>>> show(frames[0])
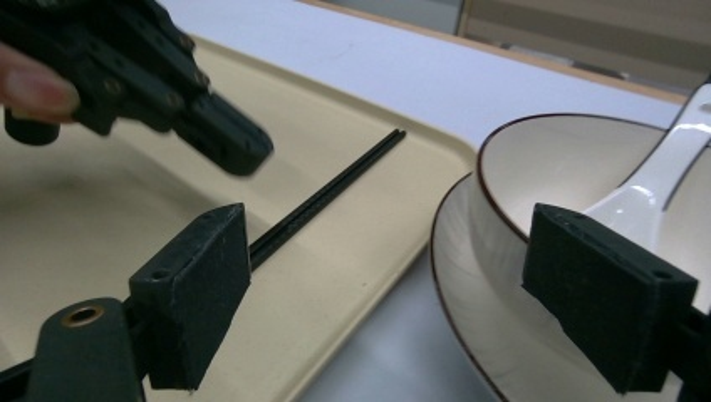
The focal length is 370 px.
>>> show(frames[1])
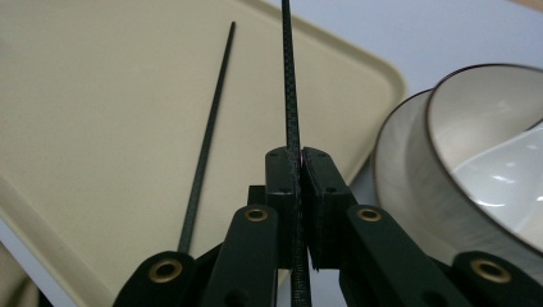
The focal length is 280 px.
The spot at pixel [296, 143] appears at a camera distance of 0.111 m.
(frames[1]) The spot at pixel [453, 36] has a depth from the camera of 0.282 m.
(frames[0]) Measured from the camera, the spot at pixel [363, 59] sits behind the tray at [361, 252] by 0.207 m.
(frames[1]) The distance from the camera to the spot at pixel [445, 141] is 0.166 m.
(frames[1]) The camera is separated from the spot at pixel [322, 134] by 0.204 m.
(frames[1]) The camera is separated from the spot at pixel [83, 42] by 0.247 m.
